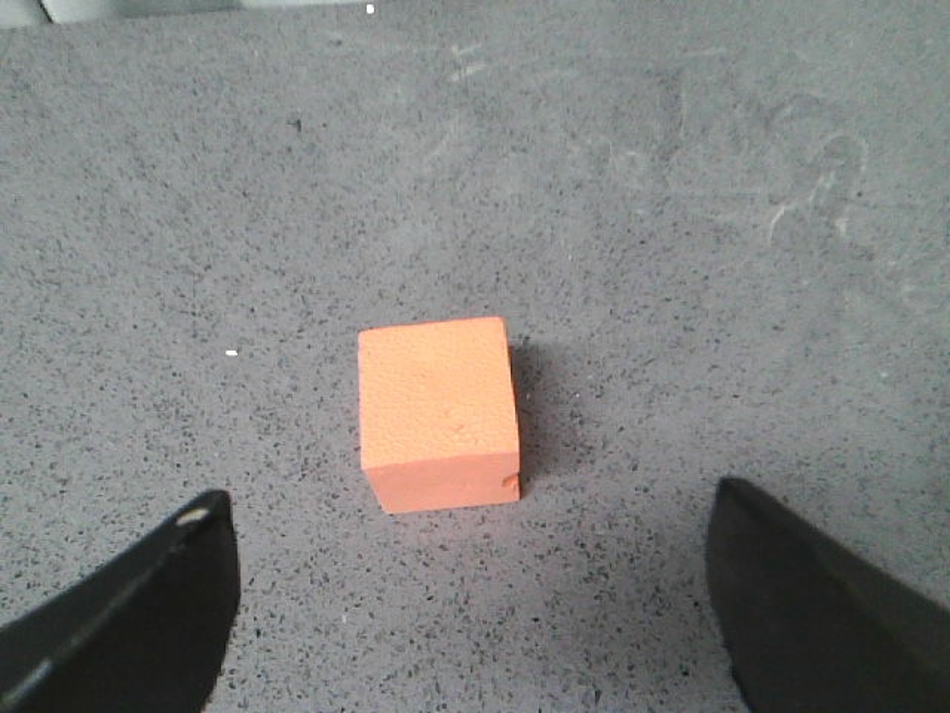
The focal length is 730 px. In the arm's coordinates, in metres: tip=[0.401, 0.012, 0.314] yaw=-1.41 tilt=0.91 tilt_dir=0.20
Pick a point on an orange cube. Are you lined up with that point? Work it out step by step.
Orange cube: at (437, 392)
Spot straight below the gripper: (521, 692)
Offset right in the picture: about -0.026 m
Offset up in the picture: about 0.097 m
Picture right, in the arm's axes = (cos(yaw), sin(yaw)) = (cos(-1.41), sin(-1.41)) = (0.160, -0.987)
Picture up, in the arm's axes = (-sin(yaw), cos(yaw)) = (0.987, 0.160)
Move = offset right * picture right + offset up * picture up = -0.026 * (0.160, -0.987) + 0.097 * (0.987, 0.160) = (0.092, 0.041) m
New position = tip + move = (0.401, 0.012) + (0.092, 0.041) = (0.493, 0.053) m
Length of the move = sqrt(0.092^2 + 0.041^2) = 0.101 m
Lined up (within 0.02 m)? 0.101 >= 0.02, so no
